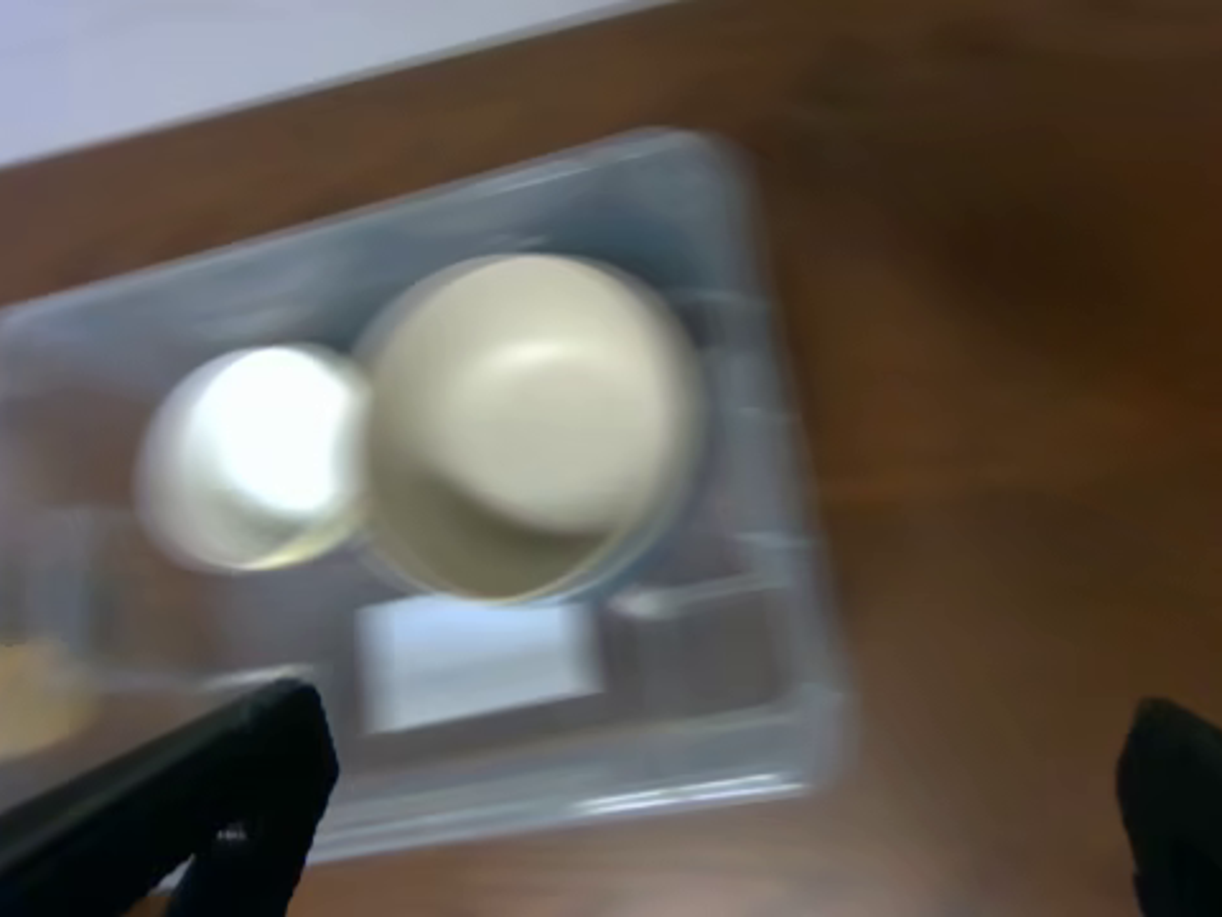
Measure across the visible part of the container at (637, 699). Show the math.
True size ≈ 32.3 cm
Opposite edges: (312, 226), (399, 846)
Apparent size = √((399 - 312)² + (846 - 226)²) = 626 px
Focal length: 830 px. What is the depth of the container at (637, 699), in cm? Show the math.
Distance = focal length × true size / apparent size = 830 × 32.3 / 626 = 42.8 cm
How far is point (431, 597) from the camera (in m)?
0.472
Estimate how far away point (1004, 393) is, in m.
0.442
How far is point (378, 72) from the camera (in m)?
0.565
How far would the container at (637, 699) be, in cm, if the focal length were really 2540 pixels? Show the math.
Distance = focal length × true size / apparent size = 2540 × 32.3 / 626 = 131.1 cm
